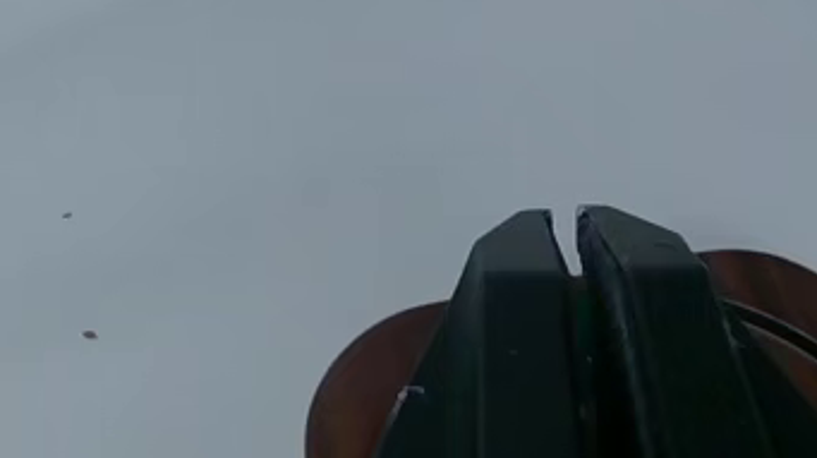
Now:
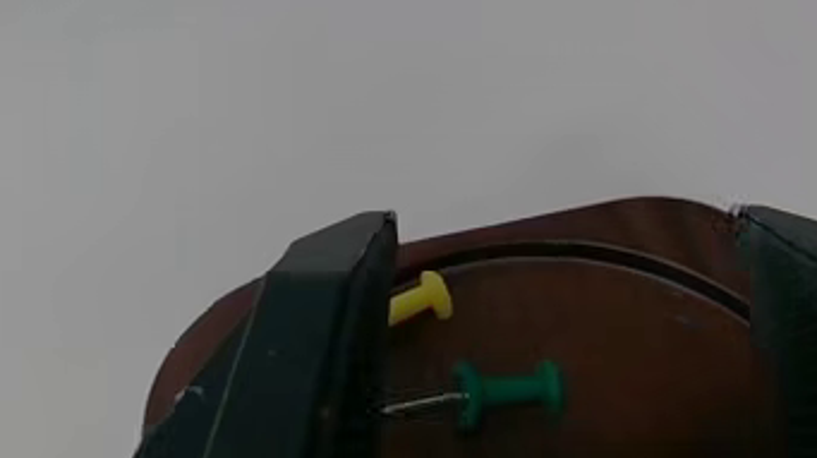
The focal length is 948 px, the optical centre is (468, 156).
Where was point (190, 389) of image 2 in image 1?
[412, 389]
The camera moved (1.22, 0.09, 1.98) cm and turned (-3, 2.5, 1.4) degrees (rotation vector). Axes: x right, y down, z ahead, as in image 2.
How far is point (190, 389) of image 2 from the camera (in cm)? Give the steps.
Match in image 1: (412, 389)
Lens distortion: small
Without the rotation = (412, 389) rotated by (3, -2.5, -1.4) degrees = (376, 339)
Disparity in x = 376 − 190 = 186 px
Pixels from centre = 376 − 468 = -92 px
Depth = (focal length × move right − pixels from centre × move ahead) / disparity = (948 × 1.22 − (-92) × 1.98) / 186 = (1156.56 − (-182.16)) / 186 = 1338.72 / 186 = 7.2 cm
